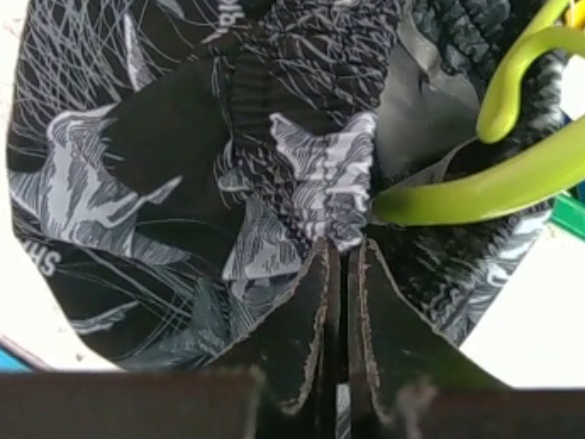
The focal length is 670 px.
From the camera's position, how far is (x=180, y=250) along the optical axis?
18.4 centimetres

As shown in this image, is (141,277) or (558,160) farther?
(141,277)

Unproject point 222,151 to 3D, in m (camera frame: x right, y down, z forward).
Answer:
(-0.018, -0.018, 0.176)

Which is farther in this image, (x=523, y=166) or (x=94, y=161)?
(x=94, y=161)

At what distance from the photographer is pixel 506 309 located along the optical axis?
303mm

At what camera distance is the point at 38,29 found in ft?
0.620

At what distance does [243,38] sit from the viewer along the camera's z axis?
0.182m

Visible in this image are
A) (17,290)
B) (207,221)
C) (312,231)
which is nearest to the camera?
(312,231)

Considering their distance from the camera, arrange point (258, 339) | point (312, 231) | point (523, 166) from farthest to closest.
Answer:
point (312, 231) → point (523, 166) → point (258, 339)

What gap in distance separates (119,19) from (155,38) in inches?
0.45

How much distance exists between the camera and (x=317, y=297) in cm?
10.6

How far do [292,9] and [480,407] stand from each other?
150 millimetres

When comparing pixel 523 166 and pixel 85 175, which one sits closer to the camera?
pixel 523 166

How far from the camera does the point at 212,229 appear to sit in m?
0.179

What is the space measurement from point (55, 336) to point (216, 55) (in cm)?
18.1

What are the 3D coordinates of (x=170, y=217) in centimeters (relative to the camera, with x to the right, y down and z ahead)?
(-3.2, -0.1, 18.2)

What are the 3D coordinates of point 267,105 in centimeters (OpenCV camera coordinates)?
(-0.6, -2.7, 15.9)

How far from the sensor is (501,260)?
0.489 ft

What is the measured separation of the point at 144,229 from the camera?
0.607 feet

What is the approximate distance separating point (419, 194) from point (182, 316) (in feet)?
0.275

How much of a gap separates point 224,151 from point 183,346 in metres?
0.058

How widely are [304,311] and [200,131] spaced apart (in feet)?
0.293

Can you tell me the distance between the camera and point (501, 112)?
144mm
